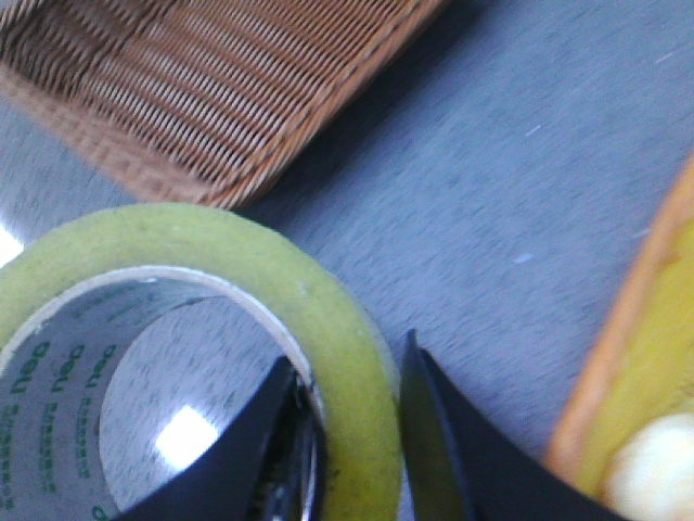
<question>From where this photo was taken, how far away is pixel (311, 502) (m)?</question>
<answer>0.101 meters</answer>
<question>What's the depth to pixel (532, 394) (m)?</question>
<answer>0.276 meters</answer>
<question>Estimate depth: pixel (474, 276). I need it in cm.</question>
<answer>31.0 centimeters</answer>
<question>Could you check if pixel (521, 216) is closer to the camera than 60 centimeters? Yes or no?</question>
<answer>Yes</answer>
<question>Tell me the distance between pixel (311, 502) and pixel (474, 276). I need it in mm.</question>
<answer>227 millimeters</answer>
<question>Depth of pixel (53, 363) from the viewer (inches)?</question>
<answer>5.0 inches</answer>
